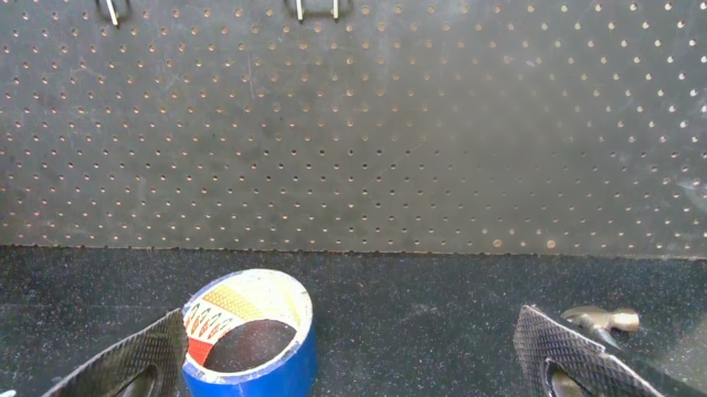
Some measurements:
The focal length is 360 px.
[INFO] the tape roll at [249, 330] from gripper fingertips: 8.4 inches
